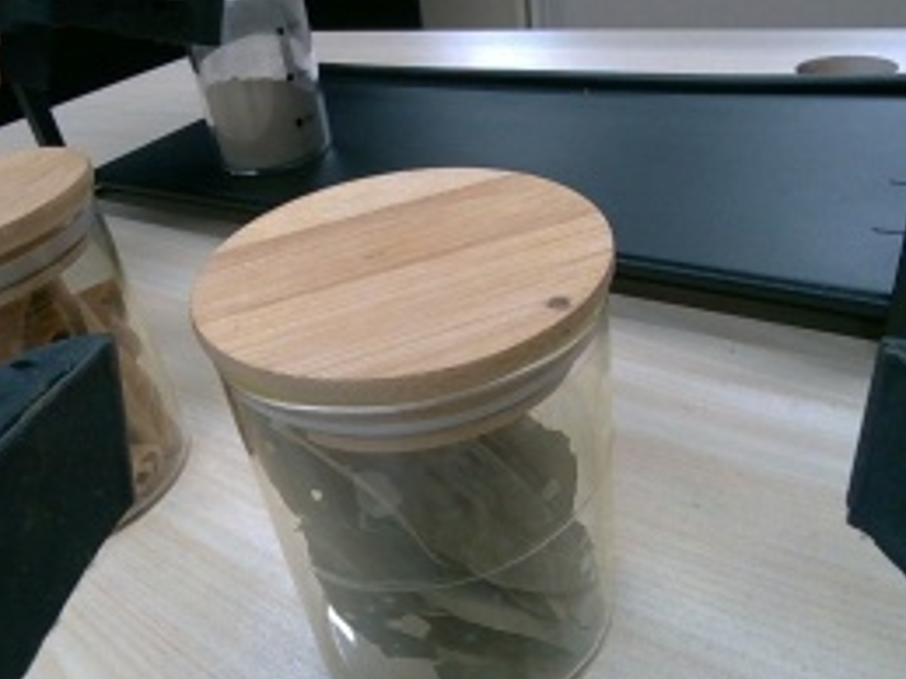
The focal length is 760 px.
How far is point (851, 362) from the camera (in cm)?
22.9
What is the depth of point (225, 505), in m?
0.218
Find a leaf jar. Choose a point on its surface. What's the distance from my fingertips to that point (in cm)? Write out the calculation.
Where the fingertips would meet: pixel (475, 352), depth ≈ 11.2 cm
Leaf jar: pixel (428, 428), depth ≈ 11.7 cm
Forward = object depth - fingertip depth = 11.7 - 11.2 = 0.5 cm
Right of the fingertips ≈ -0.7 cm
Down from the fingertips ≈ 1.2 cm
Distance = √(forward² + right² + down²) = √(0.5² + (-0.7)² + 1.2²) = 1.5 cm
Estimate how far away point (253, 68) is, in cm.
38.1
